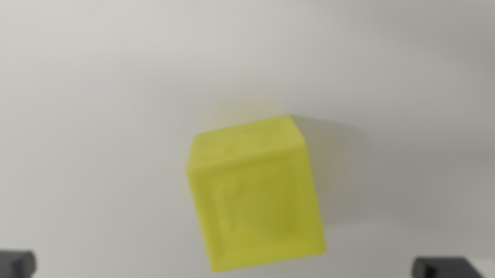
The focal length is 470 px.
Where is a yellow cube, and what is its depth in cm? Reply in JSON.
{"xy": [249, 170], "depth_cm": 21.1}
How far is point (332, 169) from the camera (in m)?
0.260
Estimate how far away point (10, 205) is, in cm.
26.7
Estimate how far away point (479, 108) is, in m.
0.250
